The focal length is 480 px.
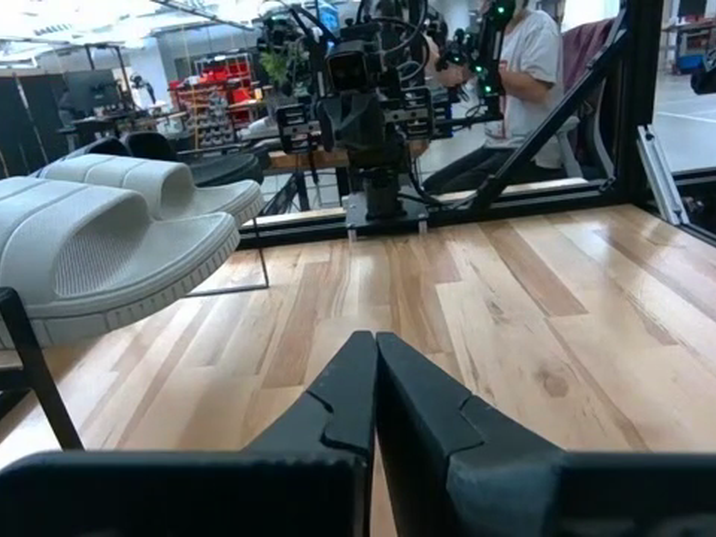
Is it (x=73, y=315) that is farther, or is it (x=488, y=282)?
(x=488, y=282)

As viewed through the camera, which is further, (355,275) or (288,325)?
(355,275)

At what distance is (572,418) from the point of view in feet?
1.133

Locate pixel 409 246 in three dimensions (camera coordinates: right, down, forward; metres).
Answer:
(0.073, -0.031, 0.700)

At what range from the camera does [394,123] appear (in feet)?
1.948

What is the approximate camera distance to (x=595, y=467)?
3.6 cm

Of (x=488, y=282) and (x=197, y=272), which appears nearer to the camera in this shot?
(x=197, y=272)

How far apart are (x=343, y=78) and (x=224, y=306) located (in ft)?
1.030

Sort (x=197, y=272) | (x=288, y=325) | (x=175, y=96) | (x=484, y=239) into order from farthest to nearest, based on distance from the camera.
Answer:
(x=175, y=96) → (x=484, y=239) → (x=288, y=325) → (x=197, y=272)

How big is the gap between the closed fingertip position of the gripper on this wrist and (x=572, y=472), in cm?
7.5

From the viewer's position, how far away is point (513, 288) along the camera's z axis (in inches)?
21.17

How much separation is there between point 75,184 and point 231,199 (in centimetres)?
9.3

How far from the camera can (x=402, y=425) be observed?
7.8 centimetres

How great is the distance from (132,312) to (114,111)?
15.143 feet

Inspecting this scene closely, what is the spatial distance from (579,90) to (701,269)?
30.5cm

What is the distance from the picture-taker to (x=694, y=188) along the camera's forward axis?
0.737 m

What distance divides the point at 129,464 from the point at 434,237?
70.1 cm

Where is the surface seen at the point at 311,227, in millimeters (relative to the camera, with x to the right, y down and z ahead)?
(-77, -67, 789)

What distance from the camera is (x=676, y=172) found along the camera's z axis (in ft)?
2.581

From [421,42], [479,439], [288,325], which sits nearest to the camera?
[479,439]

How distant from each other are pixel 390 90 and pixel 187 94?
4.215 metres

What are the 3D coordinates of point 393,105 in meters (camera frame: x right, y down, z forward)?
(0.042, -0.200, 0.595)

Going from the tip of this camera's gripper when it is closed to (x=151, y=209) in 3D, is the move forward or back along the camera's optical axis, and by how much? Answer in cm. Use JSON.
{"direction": "forward", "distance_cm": 17.9}

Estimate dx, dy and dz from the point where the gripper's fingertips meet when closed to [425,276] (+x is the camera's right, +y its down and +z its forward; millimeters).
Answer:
(77, -10, 488)

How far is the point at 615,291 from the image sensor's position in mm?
502

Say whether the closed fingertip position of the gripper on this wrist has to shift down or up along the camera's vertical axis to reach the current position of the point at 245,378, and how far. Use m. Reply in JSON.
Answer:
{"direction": "down", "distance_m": 0.081}

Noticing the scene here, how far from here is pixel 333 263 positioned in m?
0.682
